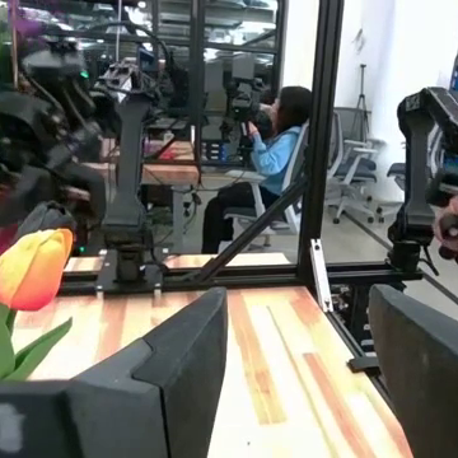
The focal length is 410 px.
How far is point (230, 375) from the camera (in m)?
0.596
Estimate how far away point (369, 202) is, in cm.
433.1
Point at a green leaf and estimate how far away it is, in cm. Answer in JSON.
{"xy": [31, 355], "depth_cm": 25.5}
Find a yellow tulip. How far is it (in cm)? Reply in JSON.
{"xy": [26, 271], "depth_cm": 20.4}
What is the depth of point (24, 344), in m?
0.632
